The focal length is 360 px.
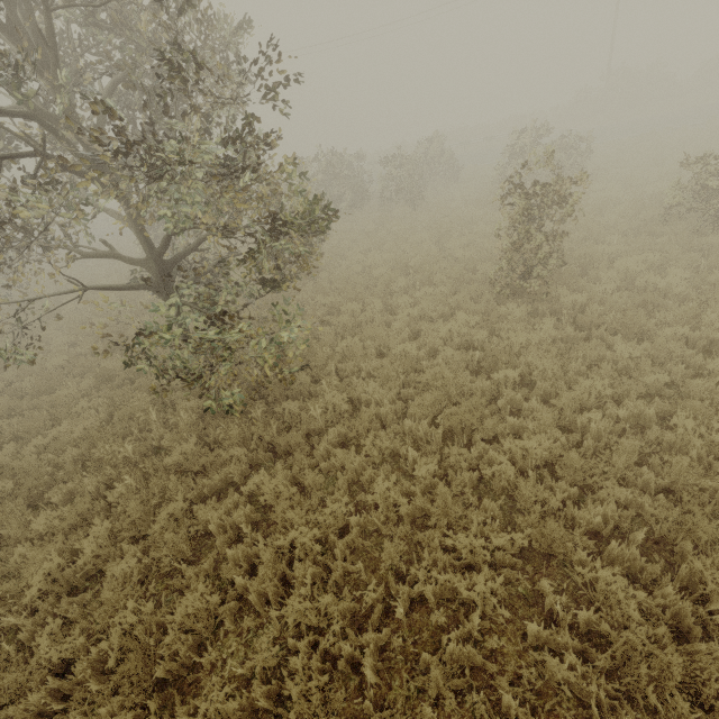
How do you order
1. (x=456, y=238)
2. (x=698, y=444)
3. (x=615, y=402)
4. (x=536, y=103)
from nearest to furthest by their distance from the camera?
(x=698, y=444)
(x=615, y=402)
(x=456, y=238)
(x=536, y=103)

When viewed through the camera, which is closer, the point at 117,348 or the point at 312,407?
the point at 312,407

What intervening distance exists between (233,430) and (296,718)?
391cm

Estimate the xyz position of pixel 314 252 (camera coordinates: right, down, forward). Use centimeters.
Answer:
(-83, -195, 655)

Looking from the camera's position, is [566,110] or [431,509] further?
[566,110]

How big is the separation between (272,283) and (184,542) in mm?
4464

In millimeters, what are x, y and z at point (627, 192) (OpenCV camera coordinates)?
(10399, -6475, 13953)

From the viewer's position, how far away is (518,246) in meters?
7.98

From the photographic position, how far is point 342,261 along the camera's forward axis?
14789 millimetres

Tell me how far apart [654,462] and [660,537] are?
0.94 metres

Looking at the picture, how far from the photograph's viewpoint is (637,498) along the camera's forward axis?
14.7 ft

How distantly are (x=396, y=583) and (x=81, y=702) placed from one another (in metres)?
3.77

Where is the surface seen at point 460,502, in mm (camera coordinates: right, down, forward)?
(1365, 1944, 4879)

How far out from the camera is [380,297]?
35.1 ft

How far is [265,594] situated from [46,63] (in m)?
9.30

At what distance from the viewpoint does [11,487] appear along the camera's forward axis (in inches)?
262

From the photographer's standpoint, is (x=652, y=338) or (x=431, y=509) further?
(x=652, y=338)

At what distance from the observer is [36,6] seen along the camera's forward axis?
6.72 metres

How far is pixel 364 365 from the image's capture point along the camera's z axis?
25.8 feet

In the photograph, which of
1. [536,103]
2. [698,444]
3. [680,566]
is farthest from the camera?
[536,103]

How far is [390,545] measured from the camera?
14.5 ft
